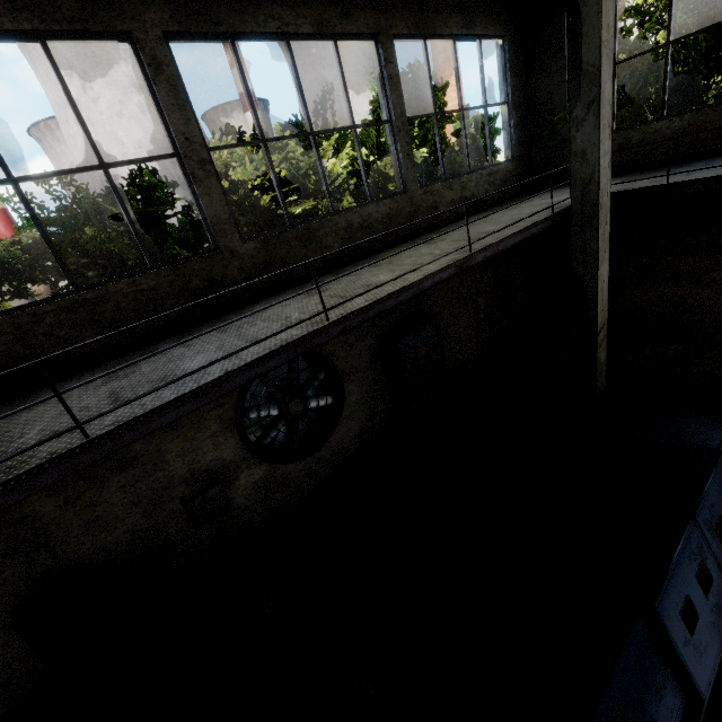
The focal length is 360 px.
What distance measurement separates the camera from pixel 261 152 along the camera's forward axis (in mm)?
11195

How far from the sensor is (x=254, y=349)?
12.1 ft

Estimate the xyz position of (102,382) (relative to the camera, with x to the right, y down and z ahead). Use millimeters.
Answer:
(-2874, 244, 4008)

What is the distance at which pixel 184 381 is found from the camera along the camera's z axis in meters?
3.35

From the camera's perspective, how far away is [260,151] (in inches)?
440

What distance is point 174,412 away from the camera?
10.4ft

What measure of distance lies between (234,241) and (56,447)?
3724mm

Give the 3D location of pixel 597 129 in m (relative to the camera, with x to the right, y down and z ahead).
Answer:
(3.78, -3.71, 5.77)

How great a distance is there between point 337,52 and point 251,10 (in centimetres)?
153

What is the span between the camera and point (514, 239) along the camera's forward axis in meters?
5.91

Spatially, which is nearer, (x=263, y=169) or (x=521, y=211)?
(x=521, y=211)

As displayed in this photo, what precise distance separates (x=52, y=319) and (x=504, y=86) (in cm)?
1055

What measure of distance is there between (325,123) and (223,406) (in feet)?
36.9

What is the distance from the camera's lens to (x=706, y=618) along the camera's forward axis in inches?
119

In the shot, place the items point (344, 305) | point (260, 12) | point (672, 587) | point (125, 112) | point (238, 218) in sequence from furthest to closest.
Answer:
point (125, 112)
point (238, 218)
point (260, 12)
point (344, 305)
point (672, 587)

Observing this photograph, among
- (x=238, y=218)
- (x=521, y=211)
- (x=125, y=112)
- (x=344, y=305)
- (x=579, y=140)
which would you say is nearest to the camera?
(x=344, y=305)

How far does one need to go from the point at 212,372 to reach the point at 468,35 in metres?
9.13

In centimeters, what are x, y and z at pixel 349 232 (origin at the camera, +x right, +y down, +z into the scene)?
(-22, -239, 674)

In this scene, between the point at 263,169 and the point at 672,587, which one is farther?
the point at 263,169

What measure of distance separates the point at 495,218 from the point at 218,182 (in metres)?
5.36

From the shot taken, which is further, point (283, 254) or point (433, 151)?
point (433, 151)

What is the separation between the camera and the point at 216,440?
19.3ft

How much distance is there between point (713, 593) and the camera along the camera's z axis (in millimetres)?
3158
